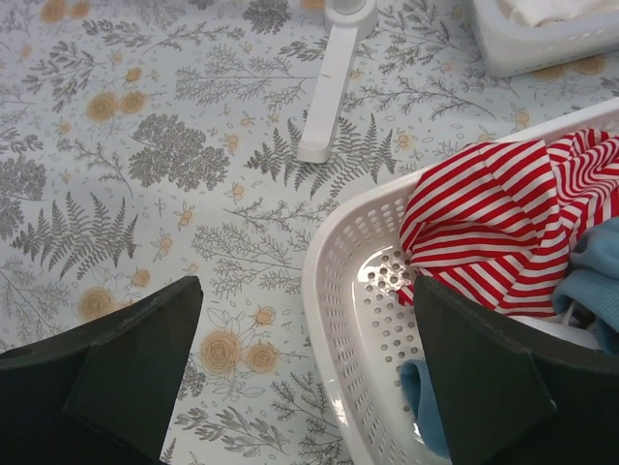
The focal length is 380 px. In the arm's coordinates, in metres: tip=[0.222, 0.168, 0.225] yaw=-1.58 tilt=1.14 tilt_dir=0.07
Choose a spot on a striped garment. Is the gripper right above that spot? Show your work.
Striped garment: at (495, 218)
Spot straight below the gripper: (347, 315)
Error right in the picture ≈ 0.104 m
Error up in the picture ≈ 0.055 m
Picture right, in the arm's axes = (cos(yaw), sin(yaw)) = (cos(-1.58), sin(-1.58)) = (-0.009, -1.000)
Picture up, in the arm's axes = (-sin(yaw), cos(yaw)) = (1.000, -0.009)
Move = error right * picture right + error up * picture up = 0.104 * (-0.009, -1.000) + 0.055 * (1.000, -0.009) = (0.054, -0.104) m
Target = tip + move = (0.222, 0.168) + (0.054, -0.104) = (0.276, 0.064) m
Length of the move = sqrt(0.054^2 + (-0.104)^2) = 0.117 m
Lined up (within 0.02 m)? 0.117 >= 0.02, so no
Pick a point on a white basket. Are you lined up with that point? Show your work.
White basket: at (364, 334)
Spot straight below the gripper: (347, 315)
Error right in the picture ≈ 0.014 m
Error up in the picture ≈ -0.016 m
Picture right, in the arm's axes = (cos(yaw), sin(yaw)) = (cos(-1.58), sin(-1.58)) = (-0.009, -1.000)
Picture up, in the arm's axes = (-sin(yaw), cos(yaw)) = (1.000, -0.009)
Move = error right * picture right + error up * picture up = 0.014 * (-0.009, -1.000) + (-0.016) * (1.000, -0.009) = (-0.016, -0.014) m
Target = tip + move = (0.222, 0.168) + (-0.016, -0.014) = (0.206, 0.154) m
Length of the move = sqrt((-0.016)^2 + (-0.014)^2) = 0.021 m
Lined up (within 0.02 m)? 0.021 >= 0.02, so no
